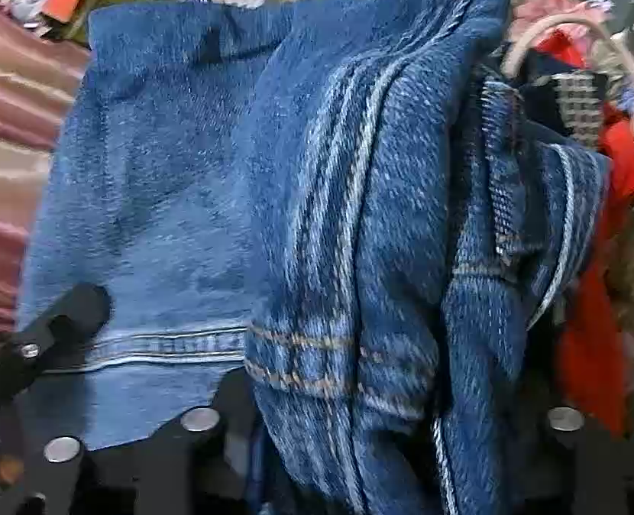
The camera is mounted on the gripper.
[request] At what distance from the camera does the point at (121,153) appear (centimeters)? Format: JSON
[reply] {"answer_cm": 15.2}
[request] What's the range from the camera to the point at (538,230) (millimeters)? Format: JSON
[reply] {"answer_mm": 83}
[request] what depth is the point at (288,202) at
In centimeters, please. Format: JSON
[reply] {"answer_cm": 7.5}
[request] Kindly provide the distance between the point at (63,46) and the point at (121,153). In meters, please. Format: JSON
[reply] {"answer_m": 1.576}
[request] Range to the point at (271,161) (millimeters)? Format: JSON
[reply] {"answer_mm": 82}
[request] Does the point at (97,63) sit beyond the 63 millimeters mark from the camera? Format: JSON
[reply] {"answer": true}
